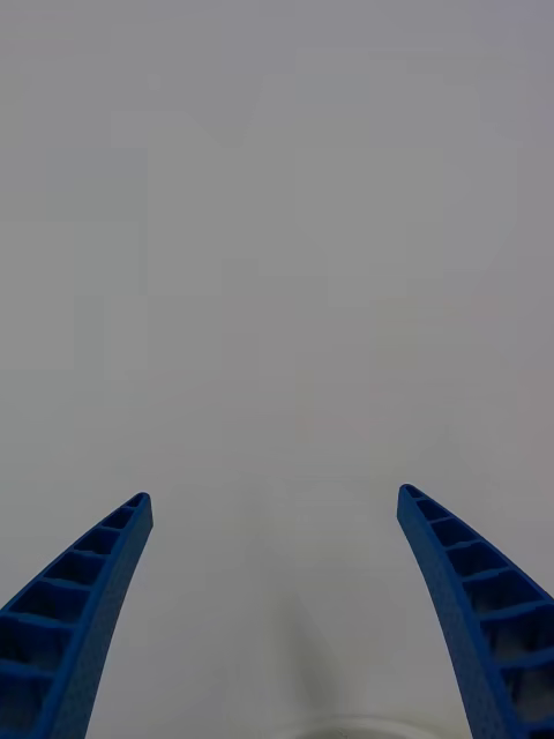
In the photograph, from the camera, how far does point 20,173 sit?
11.07 inches

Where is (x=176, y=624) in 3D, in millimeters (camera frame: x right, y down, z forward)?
(-52, 134, 237)

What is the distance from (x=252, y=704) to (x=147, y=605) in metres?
0.073

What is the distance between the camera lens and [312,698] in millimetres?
227

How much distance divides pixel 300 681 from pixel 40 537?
158 millimetres

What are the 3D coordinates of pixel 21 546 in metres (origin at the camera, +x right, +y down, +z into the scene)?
(-0.140, 0.097, 0.248)

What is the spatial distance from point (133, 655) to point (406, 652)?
0.467 feet

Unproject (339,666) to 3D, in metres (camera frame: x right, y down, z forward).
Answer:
(0.033, 0.152, 0.229)

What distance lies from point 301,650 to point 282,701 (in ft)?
0.085

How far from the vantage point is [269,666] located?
0.759ft

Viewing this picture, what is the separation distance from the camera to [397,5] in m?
0.280

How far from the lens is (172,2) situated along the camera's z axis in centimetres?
28.9

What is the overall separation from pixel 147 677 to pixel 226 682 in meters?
0.042

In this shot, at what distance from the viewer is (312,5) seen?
0.283 m

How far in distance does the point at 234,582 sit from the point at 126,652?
0.069 m

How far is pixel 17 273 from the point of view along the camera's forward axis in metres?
0.273

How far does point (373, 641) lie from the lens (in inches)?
9.05

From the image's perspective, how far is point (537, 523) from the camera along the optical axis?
0.227m
